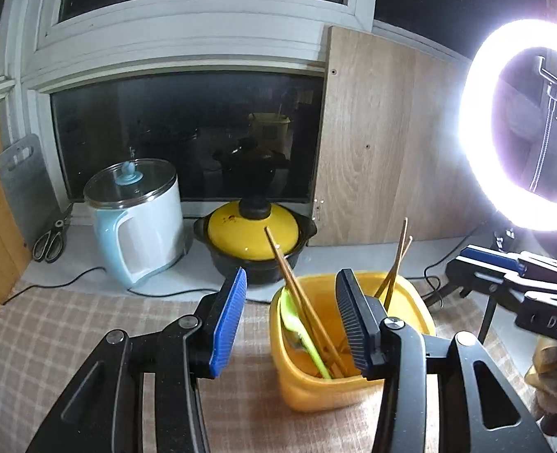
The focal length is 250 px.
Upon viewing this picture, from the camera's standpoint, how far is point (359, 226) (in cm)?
49.4

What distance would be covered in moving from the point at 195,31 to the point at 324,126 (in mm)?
273

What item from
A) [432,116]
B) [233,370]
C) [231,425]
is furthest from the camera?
[432,116]

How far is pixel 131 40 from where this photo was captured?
286 millimetres

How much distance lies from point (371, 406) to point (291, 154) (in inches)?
18.81

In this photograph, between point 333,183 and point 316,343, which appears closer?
point 316,343

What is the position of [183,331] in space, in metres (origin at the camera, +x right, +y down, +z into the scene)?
(-0.032, 0.035, 0.076)

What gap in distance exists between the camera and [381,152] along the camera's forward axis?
422 mm

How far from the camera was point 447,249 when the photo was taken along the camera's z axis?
51.8 centimetres

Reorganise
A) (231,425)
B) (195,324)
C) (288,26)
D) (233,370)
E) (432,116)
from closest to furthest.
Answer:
(195,324)
(231,425)
(233,370)
(288,26)
(432,116)

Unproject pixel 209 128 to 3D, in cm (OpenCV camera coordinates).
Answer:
(-13.9, -19.3, 46.6)

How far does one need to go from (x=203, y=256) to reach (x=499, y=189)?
47.0 cm

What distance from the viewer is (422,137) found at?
1.360 ft

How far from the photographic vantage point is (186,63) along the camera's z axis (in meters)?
0.35

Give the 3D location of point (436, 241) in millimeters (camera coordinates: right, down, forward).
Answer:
(392, 43, 545)

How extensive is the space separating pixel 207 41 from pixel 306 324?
42.3 cm

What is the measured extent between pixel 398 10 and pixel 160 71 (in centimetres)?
49.4

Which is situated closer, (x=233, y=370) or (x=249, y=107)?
(x=233, y=370)

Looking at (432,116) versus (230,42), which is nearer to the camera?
(230,42)

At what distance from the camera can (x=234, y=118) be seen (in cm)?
46.0

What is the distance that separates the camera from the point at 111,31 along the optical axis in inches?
10.45

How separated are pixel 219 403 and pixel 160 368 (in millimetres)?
250

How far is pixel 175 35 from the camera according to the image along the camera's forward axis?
0.30 metres
